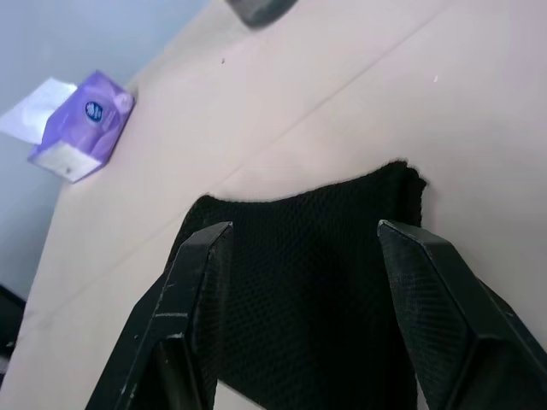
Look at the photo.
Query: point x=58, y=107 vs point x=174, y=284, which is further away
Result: point x=58, y=107
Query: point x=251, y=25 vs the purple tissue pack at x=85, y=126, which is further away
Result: the purple tissue pack at x=85, y=126
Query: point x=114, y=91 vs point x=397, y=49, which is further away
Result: point x=114, y=91
